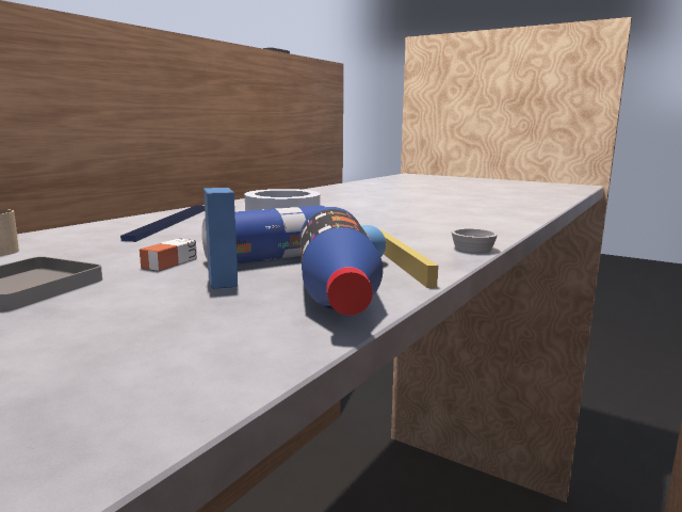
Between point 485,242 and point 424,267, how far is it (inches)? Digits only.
5.9
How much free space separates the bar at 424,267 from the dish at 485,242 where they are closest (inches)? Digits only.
3.0
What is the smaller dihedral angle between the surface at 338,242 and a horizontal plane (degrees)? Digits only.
29
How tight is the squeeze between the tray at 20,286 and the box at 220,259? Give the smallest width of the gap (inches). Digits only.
3.8
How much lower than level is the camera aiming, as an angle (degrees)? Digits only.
14
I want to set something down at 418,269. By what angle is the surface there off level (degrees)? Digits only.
90
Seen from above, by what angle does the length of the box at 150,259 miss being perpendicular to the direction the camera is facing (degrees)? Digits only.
65
